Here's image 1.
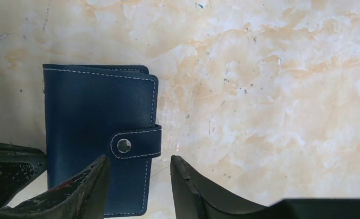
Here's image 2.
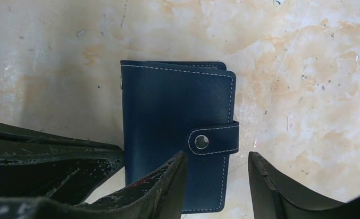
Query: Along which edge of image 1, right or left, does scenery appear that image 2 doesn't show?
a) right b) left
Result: a) right
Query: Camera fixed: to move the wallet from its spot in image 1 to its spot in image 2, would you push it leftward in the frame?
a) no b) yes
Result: a) no
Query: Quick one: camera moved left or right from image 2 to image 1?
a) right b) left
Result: a) right
